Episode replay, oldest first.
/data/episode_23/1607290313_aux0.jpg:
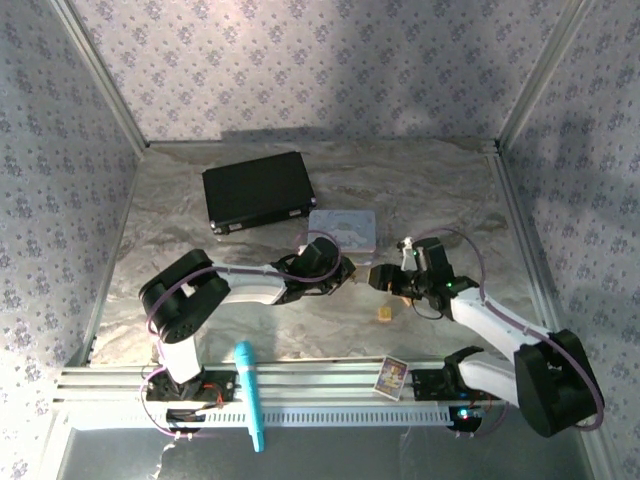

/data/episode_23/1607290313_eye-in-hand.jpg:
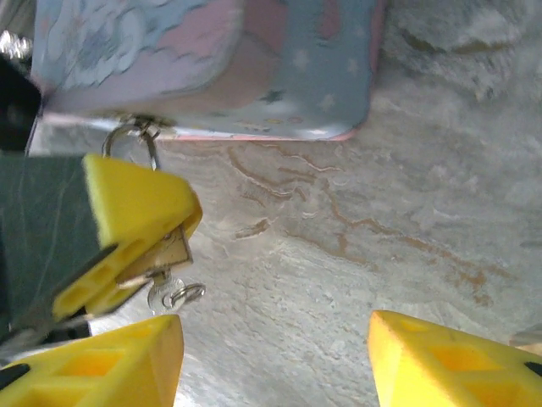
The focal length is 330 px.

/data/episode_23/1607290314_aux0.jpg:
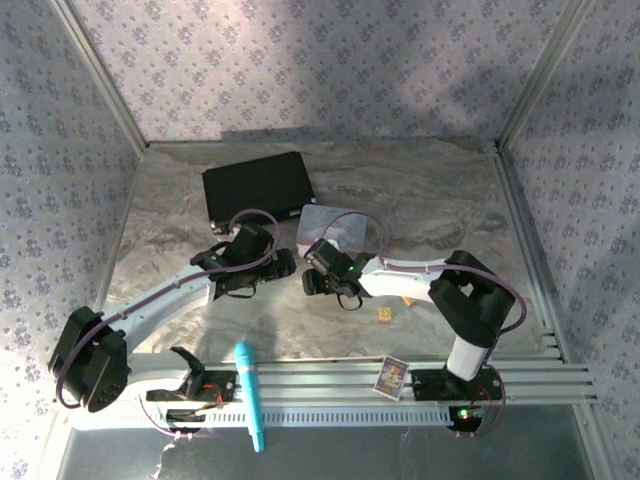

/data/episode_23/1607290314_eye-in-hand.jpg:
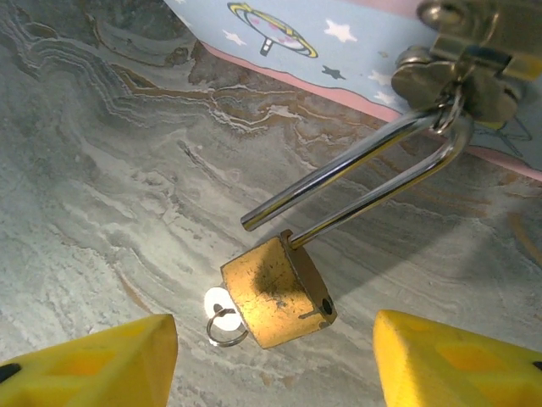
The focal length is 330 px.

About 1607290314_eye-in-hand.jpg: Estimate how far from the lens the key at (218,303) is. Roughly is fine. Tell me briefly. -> I'd say 12 cm.
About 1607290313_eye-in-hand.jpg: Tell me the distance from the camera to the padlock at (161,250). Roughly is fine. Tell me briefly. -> It's roughly 13 cm from the lens.
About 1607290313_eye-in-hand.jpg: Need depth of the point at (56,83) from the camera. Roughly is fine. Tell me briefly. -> 16 cm or so.
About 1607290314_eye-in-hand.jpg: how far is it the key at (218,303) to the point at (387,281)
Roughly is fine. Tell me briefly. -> That's roughly 6 cm.
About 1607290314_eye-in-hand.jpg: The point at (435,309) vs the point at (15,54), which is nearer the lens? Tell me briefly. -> The point at (435,309) is the nearer one.
